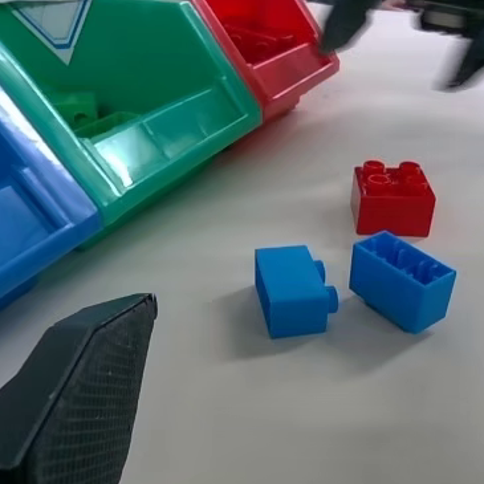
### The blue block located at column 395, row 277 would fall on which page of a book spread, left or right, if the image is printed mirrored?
left

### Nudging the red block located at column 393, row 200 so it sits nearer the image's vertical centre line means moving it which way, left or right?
left

